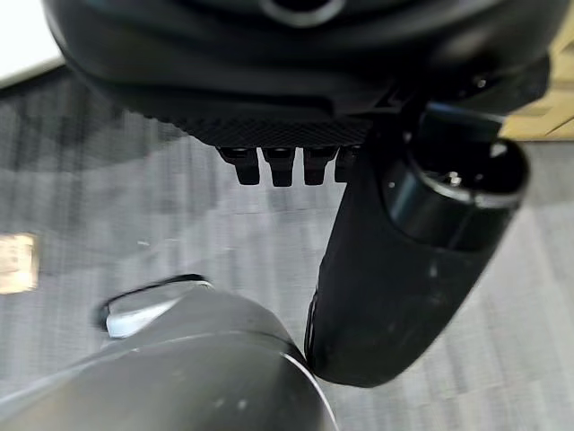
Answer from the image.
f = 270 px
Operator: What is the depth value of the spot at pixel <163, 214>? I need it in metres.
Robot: 0.640 metres
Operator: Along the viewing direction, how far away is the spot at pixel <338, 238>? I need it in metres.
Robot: 0.065 metres
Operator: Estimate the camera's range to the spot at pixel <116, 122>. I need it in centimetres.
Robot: 68.5 centimetres
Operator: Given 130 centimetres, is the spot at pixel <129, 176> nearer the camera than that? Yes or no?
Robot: Yes
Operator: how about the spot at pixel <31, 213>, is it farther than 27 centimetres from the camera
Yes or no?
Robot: Yes
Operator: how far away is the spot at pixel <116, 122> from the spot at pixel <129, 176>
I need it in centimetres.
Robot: 15.5 centimetres
